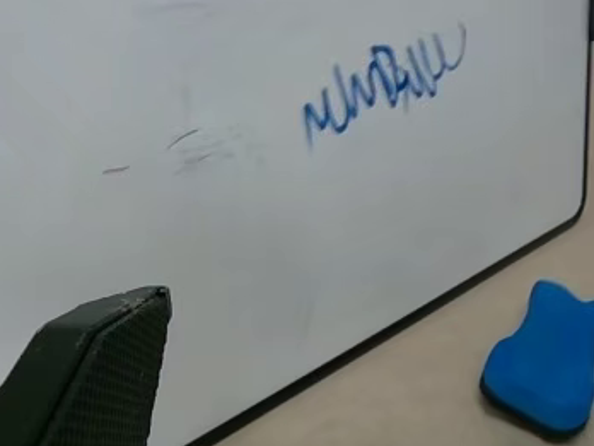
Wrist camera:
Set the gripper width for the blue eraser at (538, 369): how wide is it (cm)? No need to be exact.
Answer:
Around 3 centimeters
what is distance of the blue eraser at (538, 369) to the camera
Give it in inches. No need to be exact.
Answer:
Around 8 inches
